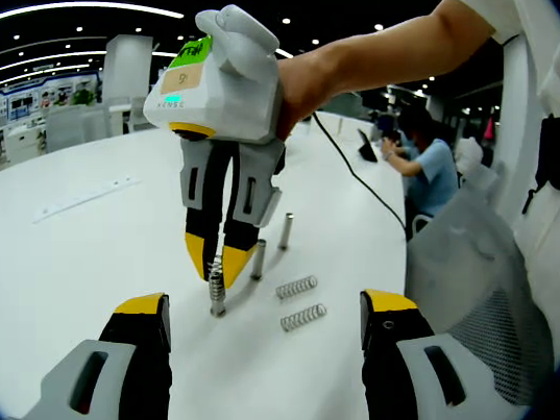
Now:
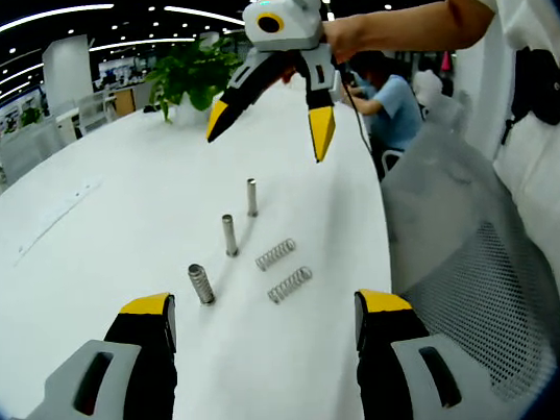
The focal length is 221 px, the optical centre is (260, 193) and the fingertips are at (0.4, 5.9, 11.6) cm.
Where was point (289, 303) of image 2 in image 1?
[299, 334]
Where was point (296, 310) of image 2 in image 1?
[305, 342]
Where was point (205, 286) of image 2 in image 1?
[221, 297]
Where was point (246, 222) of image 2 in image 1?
[275, 252]
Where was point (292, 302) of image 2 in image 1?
[302, 334]
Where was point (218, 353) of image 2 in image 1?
[222, 366]
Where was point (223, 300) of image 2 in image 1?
[236, 317]
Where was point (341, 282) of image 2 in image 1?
[352, 325]
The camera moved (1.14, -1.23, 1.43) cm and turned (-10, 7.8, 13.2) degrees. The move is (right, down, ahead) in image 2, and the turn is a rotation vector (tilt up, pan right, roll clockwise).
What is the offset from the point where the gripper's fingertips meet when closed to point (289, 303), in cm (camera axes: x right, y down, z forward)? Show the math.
In image 1: (299, 334)
Lens distortion: too large to triangulate
Depth by eye ≈ 20.7 cm
Right of the camera ≈ 3.0 cm
Down from the camera ≈ 11.4 cm
Offset = (right, down, depth) − fingertips = (3.0, 11.4, 20.7) − (0.4, 5.9, 11.6) = (2.6, 5.5, 9.1) cm
Between the fingers? no
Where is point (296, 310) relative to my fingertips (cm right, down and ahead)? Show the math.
In image 1: (305, 342)
Lens distortion: too large to triangulate
Depth by eye ≈ 20.0 cm
Right of the camera ≈ 3.6 cm
Down from the camera ≈ 11.9 cm
Offset = (right, down, depth) − fingertips = (3.6, 11.9, 20.0) − (0.4, 5.9, 11.6) = (3.2, 6.0, 8.4) cm
Between the fingers? no
